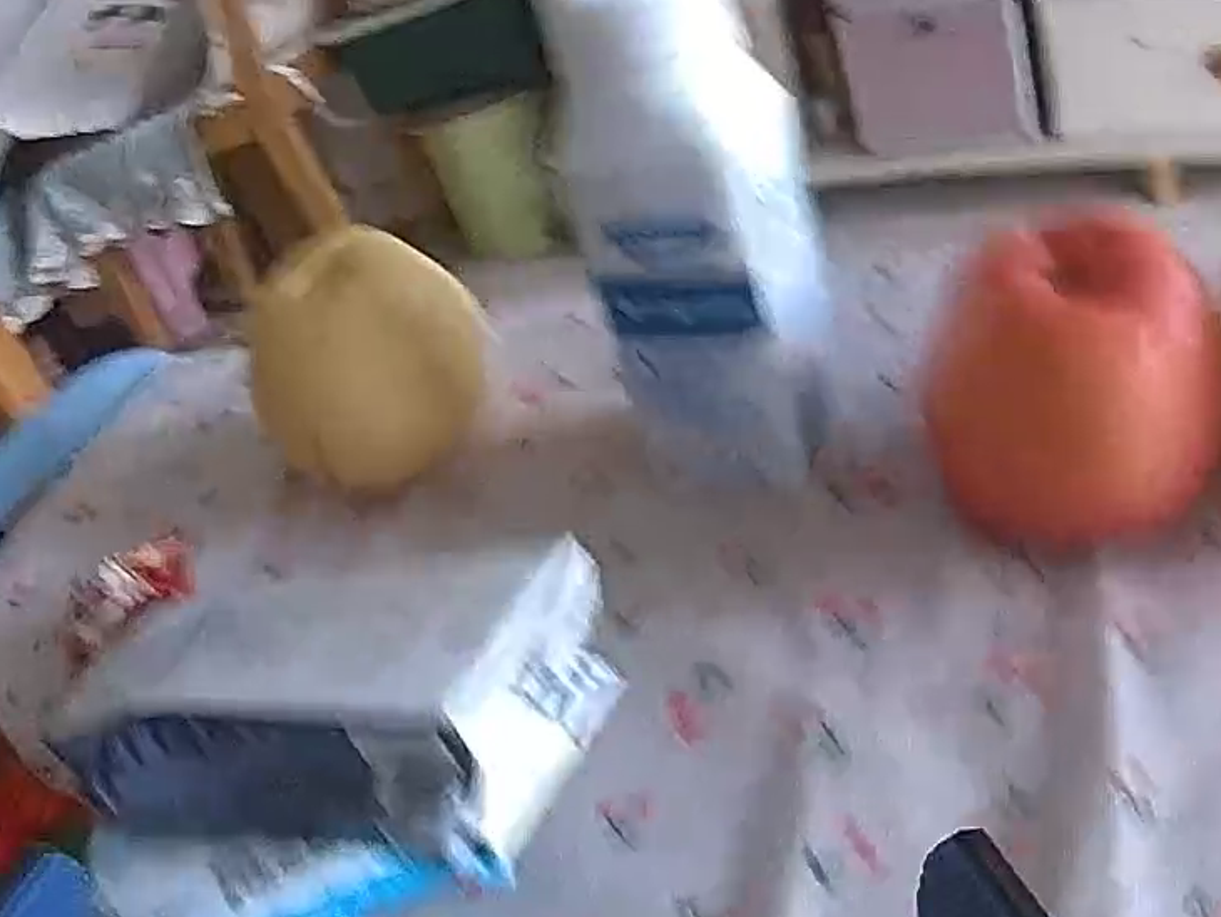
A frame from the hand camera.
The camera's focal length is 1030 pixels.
(1) Set the gripper width for the yellow apple at (370, 348): how wide is it?
1) 8cm 2) 35cm 3) 13cm 4) 21cm
Solution: 1)
(2) Camera-to-yellow apple at (370, 348) range?
1) 14cm 2) 29cm 3) 6cm
Solution: 2)
